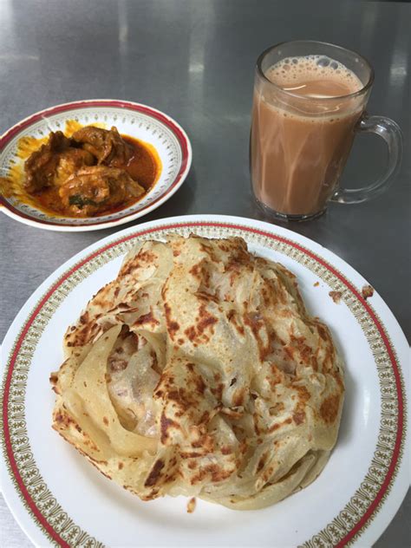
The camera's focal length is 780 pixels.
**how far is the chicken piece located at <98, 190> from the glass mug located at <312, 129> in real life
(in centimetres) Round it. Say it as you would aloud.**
seventeen centimetres

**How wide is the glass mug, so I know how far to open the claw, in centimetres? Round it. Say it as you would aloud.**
eleven centimetres

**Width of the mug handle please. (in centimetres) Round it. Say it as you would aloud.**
four centimetres

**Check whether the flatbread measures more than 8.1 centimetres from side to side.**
yep

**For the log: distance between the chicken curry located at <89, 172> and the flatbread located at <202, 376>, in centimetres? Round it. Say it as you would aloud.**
twenty-four centimetres

